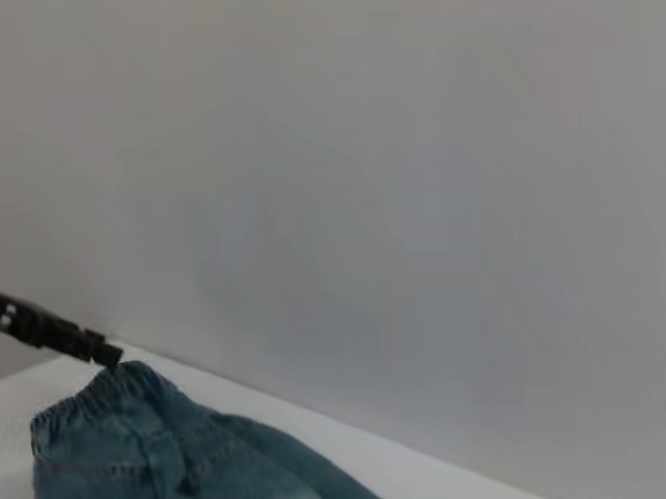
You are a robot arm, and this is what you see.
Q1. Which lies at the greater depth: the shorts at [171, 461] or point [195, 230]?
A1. point [195, 230]

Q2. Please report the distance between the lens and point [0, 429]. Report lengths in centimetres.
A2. 70.0 centimetres

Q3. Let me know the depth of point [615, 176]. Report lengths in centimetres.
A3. 41.5 centimetres

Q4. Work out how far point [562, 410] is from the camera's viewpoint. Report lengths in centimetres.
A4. 48.4 centimetres

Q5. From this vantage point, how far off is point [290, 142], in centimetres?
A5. 57.4 centimetres

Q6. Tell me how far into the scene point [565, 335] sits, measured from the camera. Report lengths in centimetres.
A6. 46.5 centimetres

